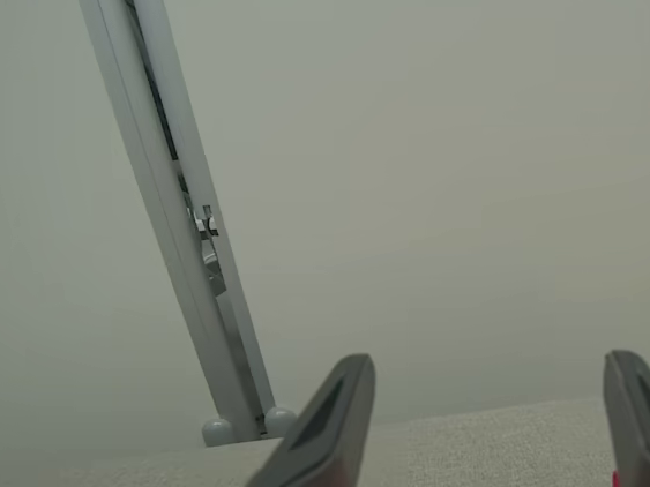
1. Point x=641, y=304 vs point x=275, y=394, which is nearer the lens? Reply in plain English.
Looking at point x=641, y=304 and point x=275, y=394, the camera sits closer to point x=641, y=304.
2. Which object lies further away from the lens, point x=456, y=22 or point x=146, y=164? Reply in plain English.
Of the pair point x=456, y=22 and point x=146, y=164, the one farther out is point x=146, y=164.
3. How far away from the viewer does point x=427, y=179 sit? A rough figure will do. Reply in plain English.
In camera coordinates, point x=427, y=179 has a depth of 0.62 metres.
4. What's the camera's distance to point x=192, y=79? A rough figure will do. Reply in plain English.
The image puts point x=192, y=79 at a depth of 0.65 metres.
